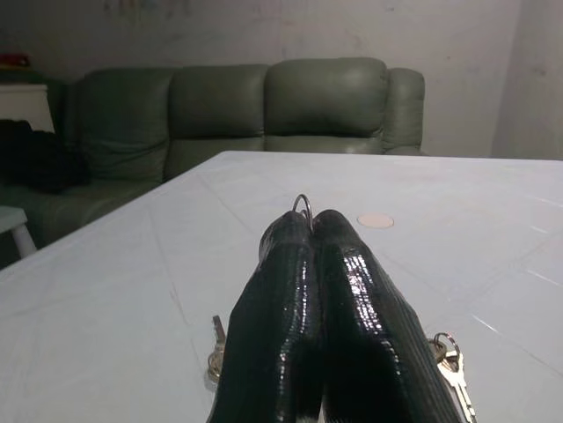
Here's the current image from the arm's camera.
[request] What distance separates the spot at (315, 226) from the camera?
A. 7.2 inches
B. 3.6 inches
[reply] B
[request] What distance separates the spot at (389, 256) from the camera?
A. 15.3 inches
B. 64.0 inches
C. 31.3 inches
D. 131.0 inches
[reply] A
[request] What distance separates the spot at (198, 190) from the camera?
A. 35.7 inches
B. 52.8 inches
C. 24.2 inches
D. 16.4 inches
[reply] C
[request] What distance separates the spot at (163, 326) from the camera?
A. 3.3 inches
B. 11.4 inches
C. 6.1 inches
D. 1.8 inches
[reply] B
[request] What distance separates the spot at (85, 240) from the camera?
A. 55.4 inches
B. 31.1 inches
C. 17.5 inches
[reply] C
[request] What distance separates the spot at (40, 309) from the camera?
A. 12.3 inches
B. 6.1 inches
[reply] A
